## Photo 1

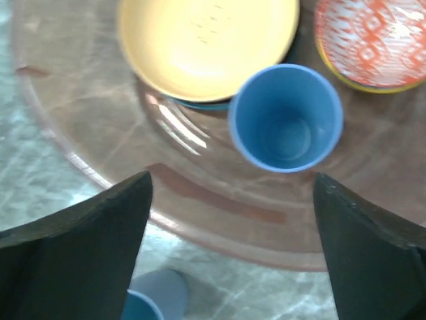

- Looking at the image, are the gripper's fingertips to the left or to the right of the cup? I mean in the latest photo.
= left
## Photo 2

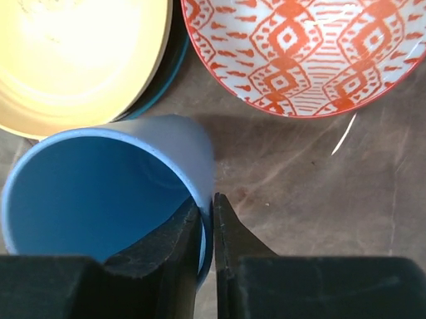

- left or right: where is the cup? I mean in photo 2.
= left
